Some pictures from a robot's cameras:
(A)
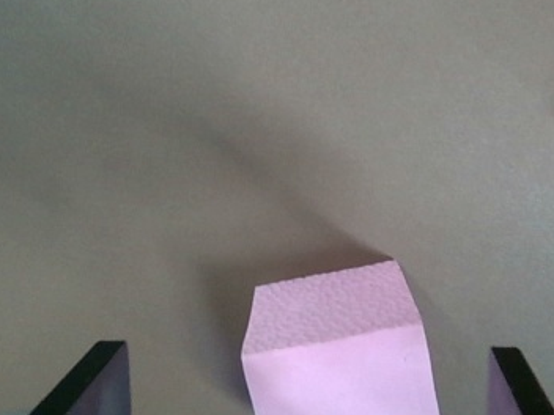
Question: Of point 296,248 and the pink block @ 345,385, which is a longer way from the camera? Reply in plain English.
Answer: Looks like point 296,248.

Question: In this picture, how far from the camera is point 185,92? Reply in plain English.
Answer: It's roughly 24cm from the lens.

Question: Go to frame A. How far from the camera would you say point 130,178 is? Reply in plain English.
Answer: The camera is 25cm from point 130,178.

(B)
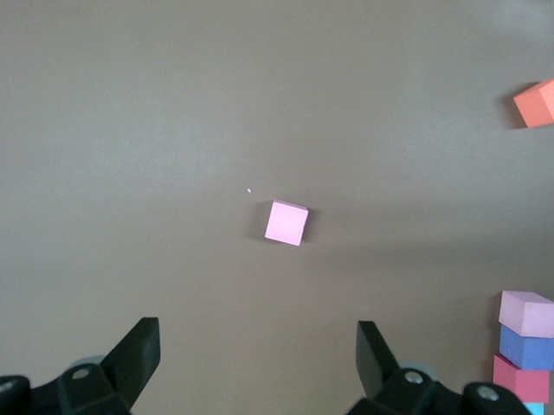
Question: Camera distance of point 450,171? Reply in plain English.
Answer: About 62cm from the camera.

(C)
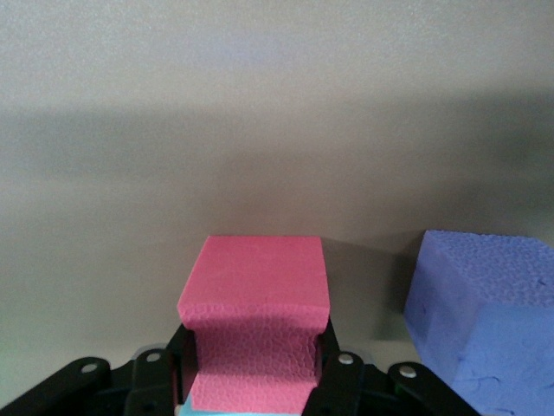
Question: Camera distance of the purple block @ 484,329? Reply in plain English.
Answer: About 12cm.

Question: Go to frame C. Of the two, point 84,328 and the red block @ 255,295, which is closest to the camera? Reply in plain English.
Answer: It looks like the red block @ 255,295 is nearer.

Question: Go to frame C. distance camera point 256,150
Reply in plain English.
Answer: Looks like 16cm.

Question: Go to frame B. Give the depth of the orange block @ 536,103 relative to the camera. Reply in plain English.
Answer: Around 56cm.

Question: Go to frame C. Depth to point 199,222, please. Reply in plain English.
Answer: That's 17cm.

